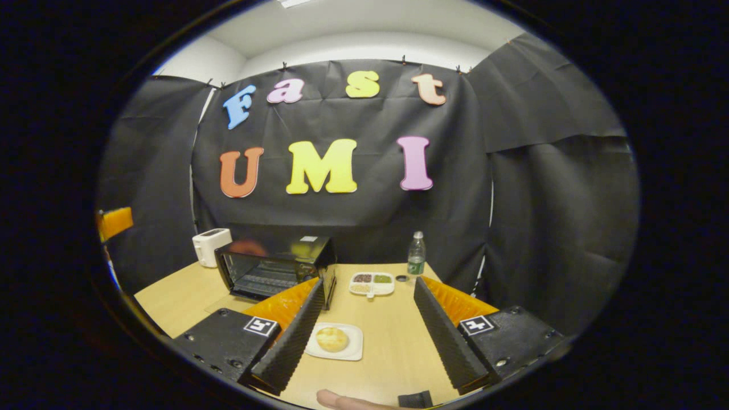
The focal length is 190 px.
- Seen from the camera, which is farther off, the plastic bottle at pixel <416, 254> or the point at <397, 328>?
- The plastic bottle at pixel <416, 254> is farther.
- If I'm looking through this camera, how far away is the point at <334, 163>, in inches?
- Maybe 33.4 inches.
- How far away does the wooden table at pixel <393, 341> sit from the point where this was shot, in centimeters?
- 32.2 centimeters.
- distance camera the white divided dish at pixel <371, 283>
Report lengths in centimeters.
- Somewhere near 61.7 centimeters.
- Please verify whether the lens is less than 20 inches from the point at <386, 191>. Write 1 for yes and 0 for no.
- 0
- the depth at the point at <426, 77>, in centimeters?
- Close to 80.7 centimeters.
